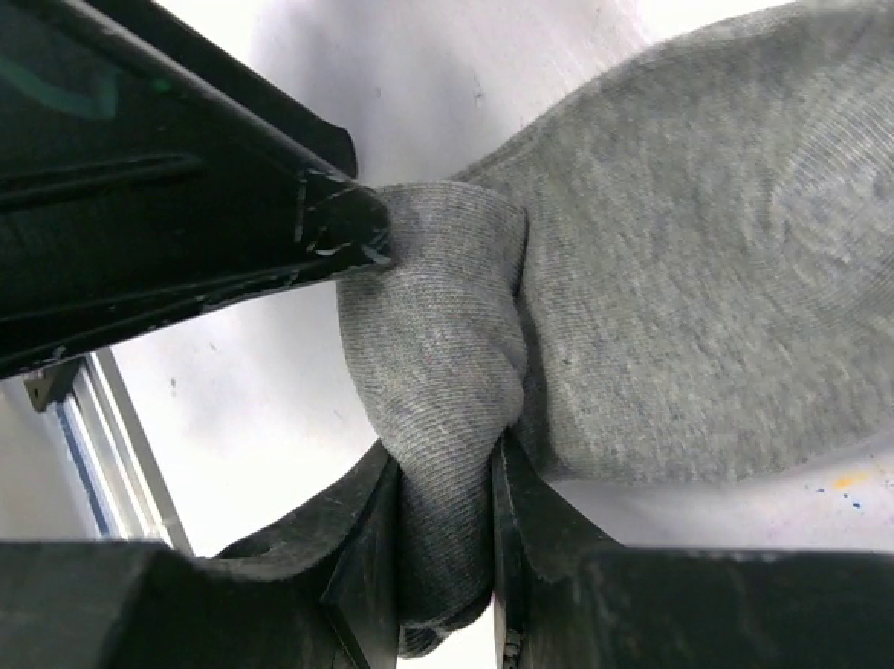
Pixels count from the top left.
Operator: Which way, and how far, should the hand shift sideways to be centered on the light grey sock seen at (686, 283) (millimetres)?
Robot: 46 mm to the right.
